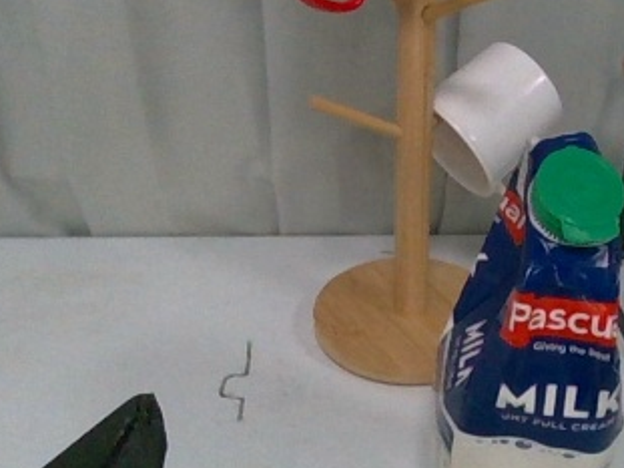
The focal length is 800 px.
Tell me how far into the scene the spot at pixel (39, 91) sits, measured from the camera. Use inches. 21.9in
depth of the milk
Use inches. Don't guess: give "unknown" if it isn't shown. 10.5in
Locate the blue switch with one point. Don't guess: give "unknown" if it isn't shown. unknown
